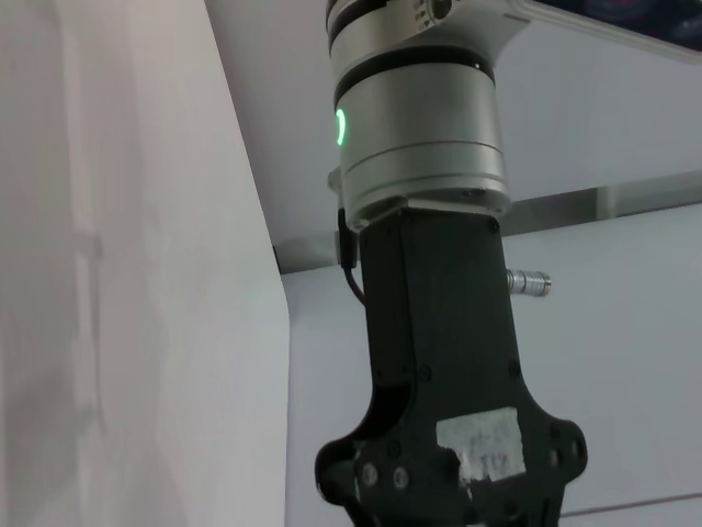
Q: Which sits further from the lens, pixel (270, 19) or pixel (358, 407)?
A: pixel (358, 407)
Q: What depth would a depth sensor at the camera report for pixel (142, 499), in m? Roughly is fine. Just the number.
A: 0.32
Q: depth of pixel (470, 199)
(in m) Roughly is fine. Just the number.
A: 0.19
Q: Estimate the camera's range to pixel (536, 114). (in m) Roughly is fine. Just the number.
A: 0.69
Q: Say the depth of pixel (136, 125). (in m) Roughly is fine. Just the number.
A: 0.36
Q: distance camera pixel (456, 204)
(in m) Roughly is fine. Just the number.
A: 0.19
Q: How far apart are pixel (270, 19) and pixel (358, 407) in real space, point to point, in m? Roughly is fine. Just the number.
A: 0.38
